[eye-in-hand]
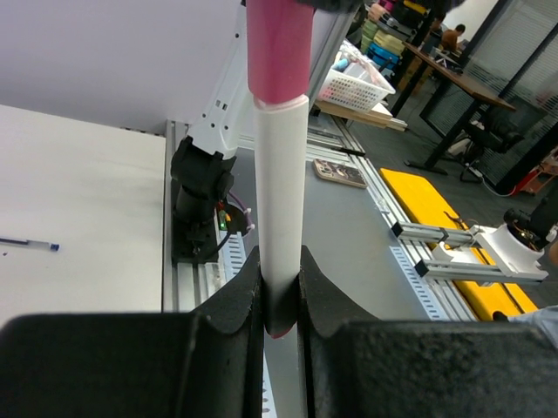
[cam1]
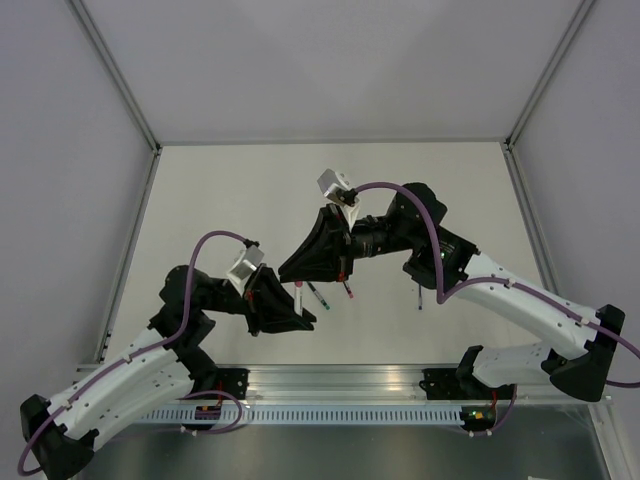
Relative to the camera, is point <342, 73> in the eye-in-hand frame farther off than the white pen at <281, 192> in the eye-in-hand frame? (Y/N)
Y

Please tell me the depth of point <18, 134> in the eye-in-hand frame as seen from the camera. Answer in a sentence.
Measured from the camera, point <18, 134> in the eye-in-hand frame is 0.574 m away.

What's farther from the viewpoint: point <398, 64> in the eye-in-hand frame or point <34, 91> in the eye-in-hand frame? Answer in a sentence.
Looking at point <398, 64> in the eye-in-hand frame and point <34, 91> in the eye-in-hand frame, the one further back is point <398, 64> in the eye-in-hand frame.

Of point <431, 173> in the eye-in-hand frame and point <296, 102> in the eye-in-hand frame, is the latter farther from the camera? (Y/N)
N

